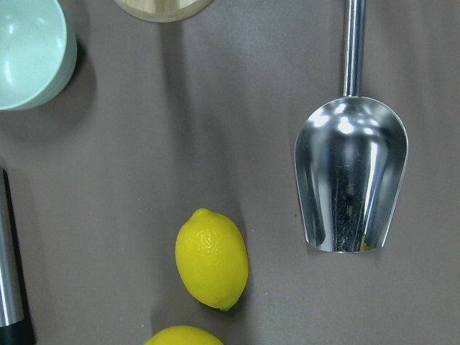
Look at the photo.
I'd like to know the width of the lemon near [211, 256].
2.5 inches

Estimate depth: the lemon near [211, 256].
11.2 inches

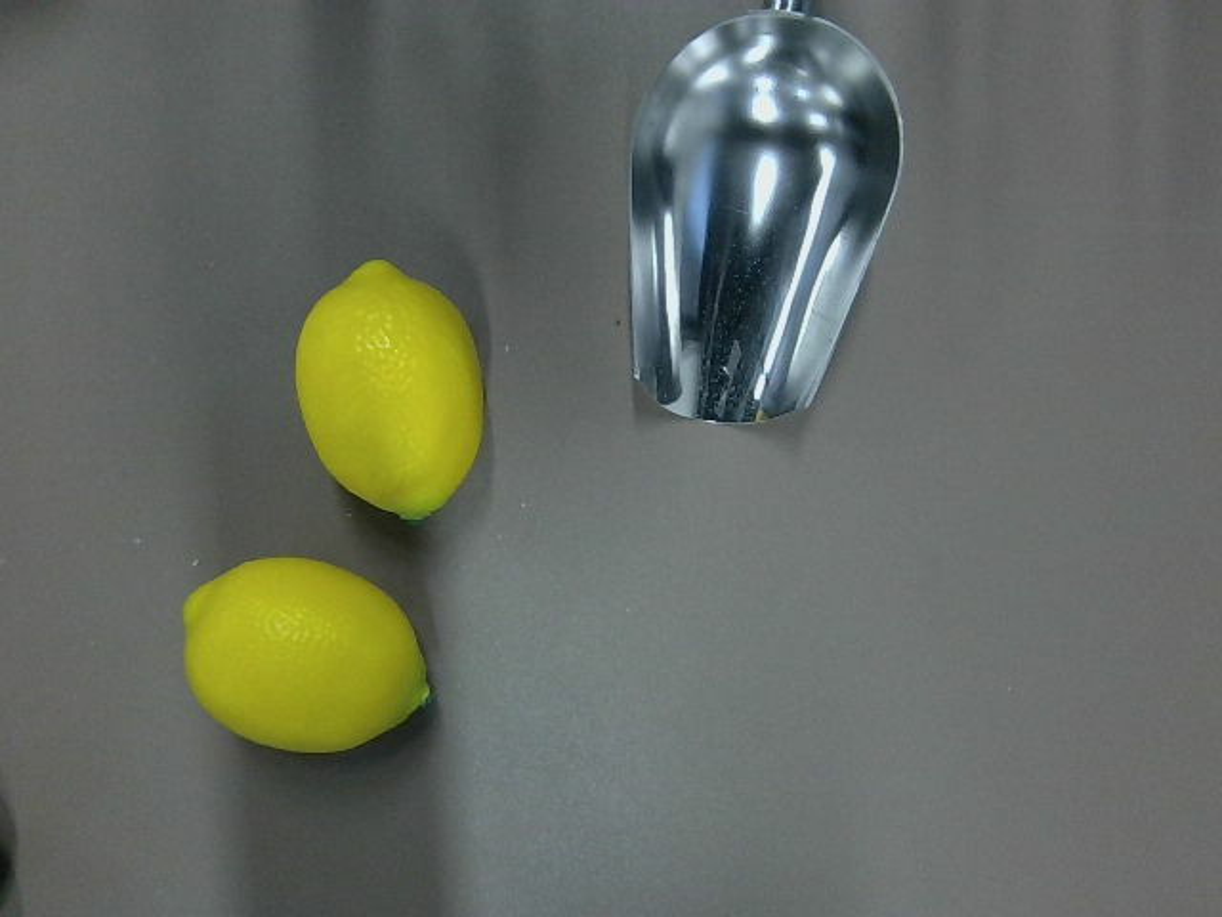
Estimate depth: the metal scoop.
12.5 inches

